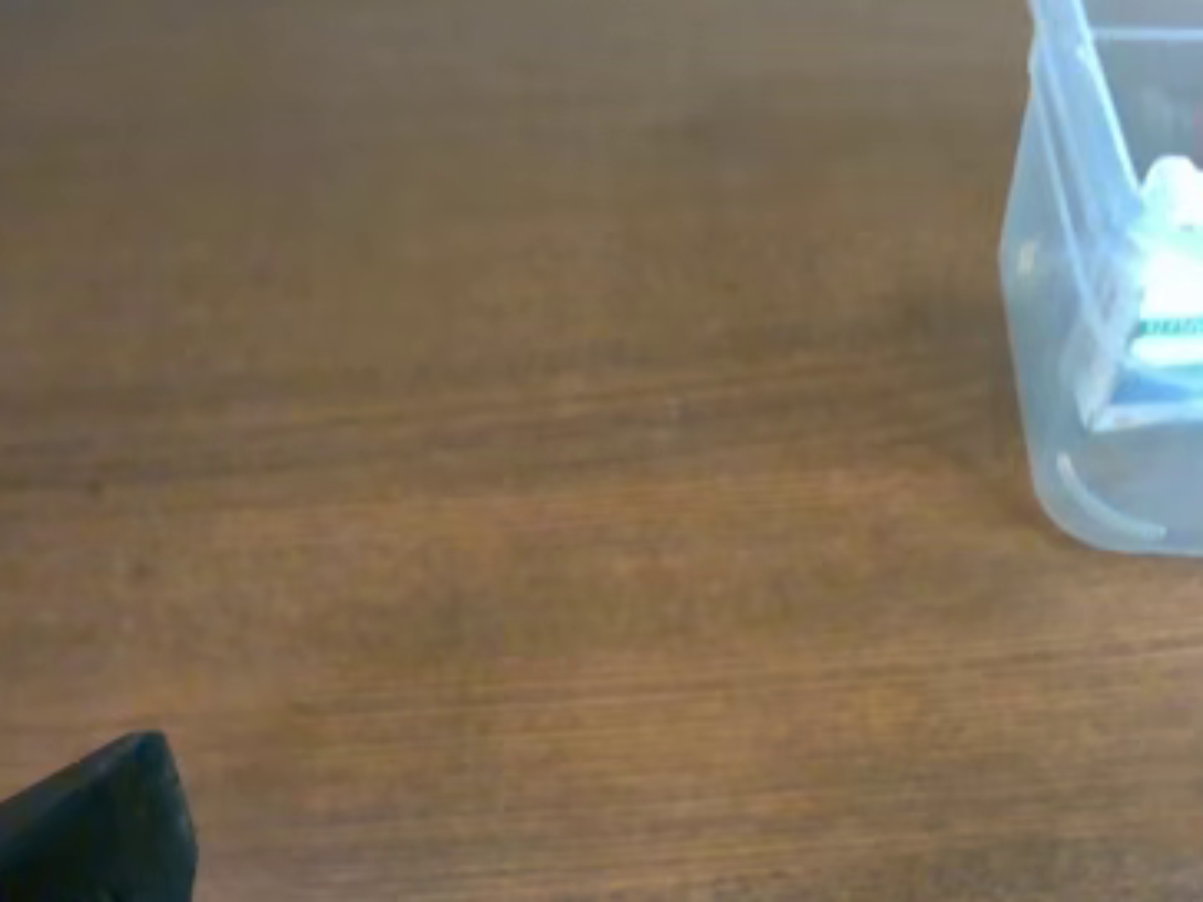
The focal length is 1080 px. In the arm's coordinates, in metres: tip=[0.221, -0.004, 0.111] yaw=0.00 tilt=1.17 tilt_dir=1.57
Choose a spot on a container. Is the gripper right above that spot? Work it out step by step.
Container: pixel (1082, 240)
Where the gripper would land: below the picture
Offset right in the picture ~ 0.075 m
Offset up in the picture ~ 0.137 m
Picture right, in the arm's axes = (cos(yaw), sin(yaw)) = (cos(0.00), sin(0.00)) = (1.000, 0.000)
Picture up, in the arm's axes = (-sin(yaw), cos(yaw)) = (0.000, 1.000)
Move = offset right * picture right + offset up * picture up = 0.075 * (1.000, 0.000) + 0.137 * (0.000, 1.000) = (0.075, 0.137) m
Goal = tip + move = (0.221, -0.004) + (0.075, 0.137) = (0.296, 0.133) m
Length of the move = sqrt(0.075**2 + 0.137**2) = 0.156 m
Lined up (within 0.02 m)? 0.156 >= 0.02, so no
